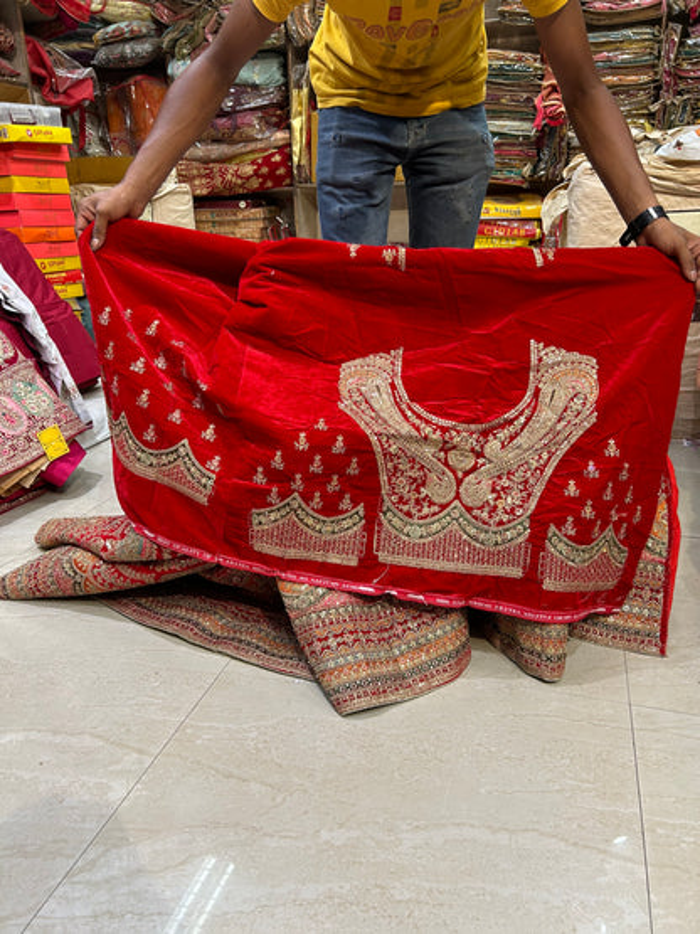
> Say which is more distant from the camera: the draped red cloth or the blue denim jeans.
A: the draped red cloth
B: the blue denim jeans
B
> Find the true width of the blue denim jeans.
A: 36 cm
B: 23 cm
A
